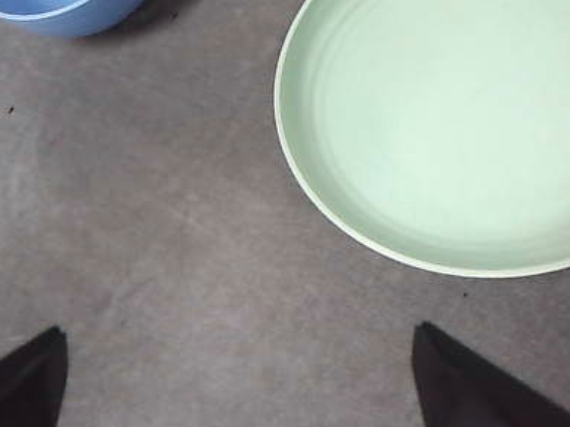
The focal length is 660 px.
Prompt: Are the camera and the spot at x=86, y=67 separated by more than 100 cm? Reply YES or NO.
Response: NO

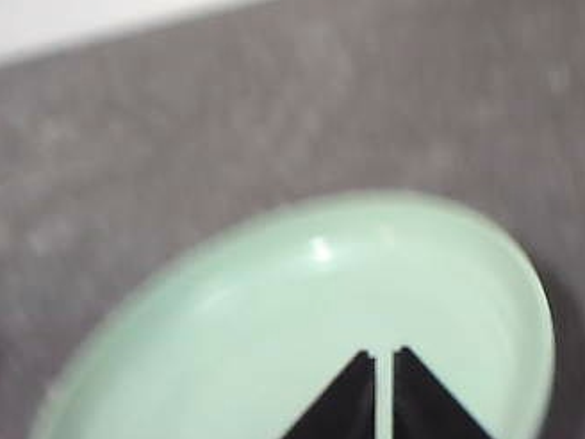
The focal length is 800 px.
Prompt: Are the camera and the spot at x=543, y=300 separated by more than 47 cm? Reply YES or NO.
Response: NO

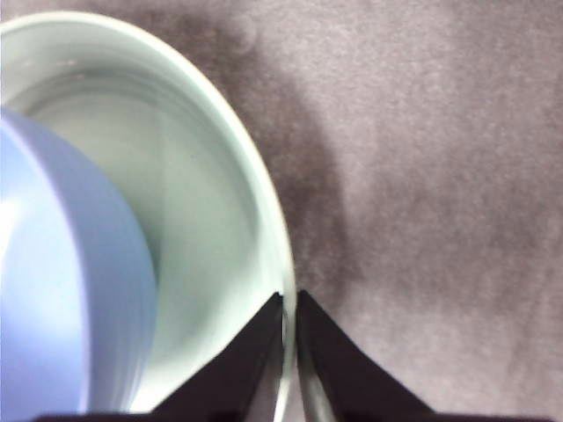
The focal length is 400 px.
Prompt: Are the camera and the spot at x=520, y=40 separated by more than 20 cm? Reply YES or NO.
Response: NO

